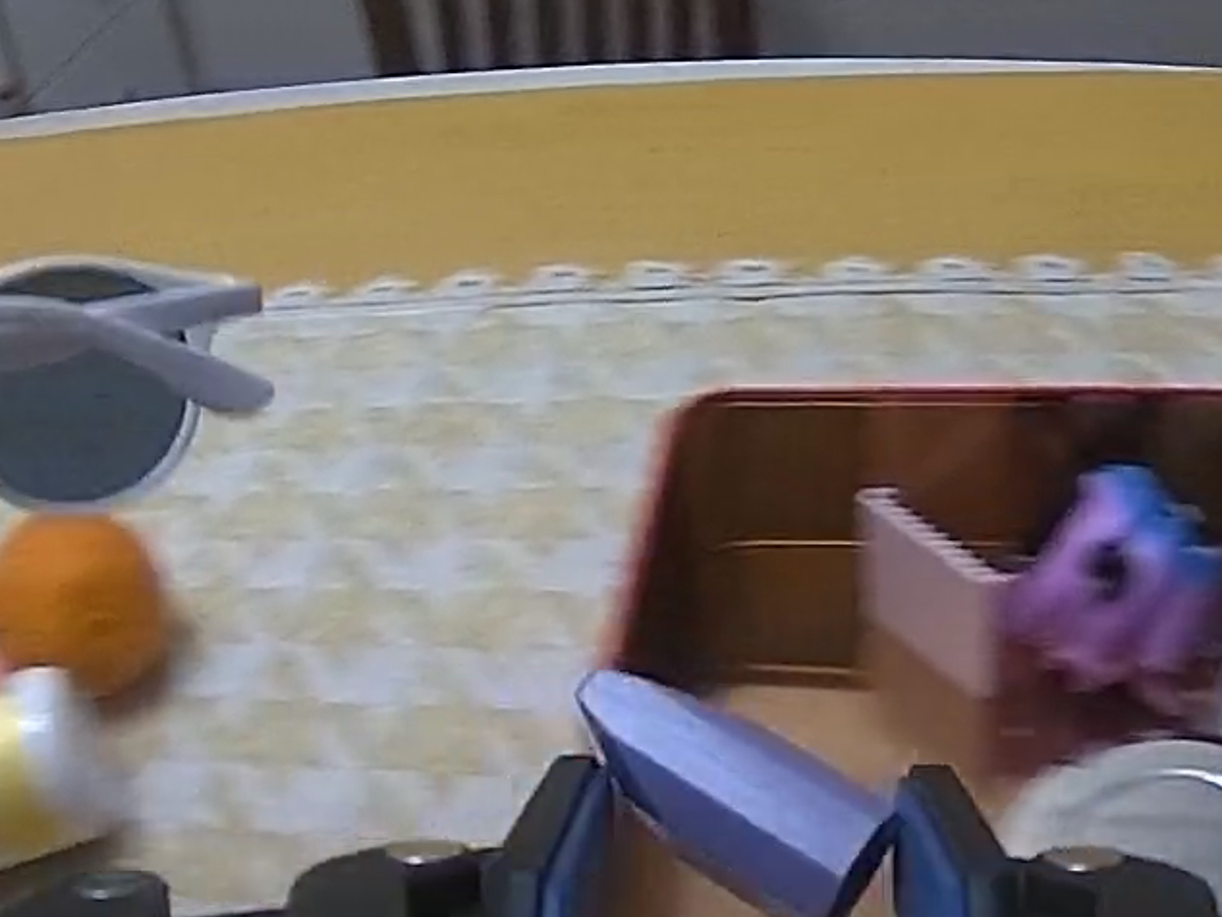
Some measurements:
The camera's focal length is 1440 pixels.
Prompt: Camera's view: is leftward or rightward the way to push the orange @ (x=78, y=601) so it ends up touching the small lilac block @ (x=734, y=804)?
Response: rightward

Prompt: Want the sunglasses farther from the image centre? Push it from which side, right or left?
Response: right

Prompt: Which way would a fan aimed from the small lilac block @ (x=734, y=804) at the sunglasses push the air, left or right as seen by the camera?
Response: left

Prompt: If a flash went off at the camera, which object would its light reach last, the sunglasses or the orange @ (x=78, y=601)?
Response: the orange

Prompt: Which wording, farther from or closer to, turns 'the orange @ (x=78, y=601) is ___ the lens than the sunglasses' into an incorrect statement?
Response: closer to

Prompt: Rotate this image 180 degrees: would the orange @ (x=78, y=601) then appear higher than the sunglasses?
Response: yes

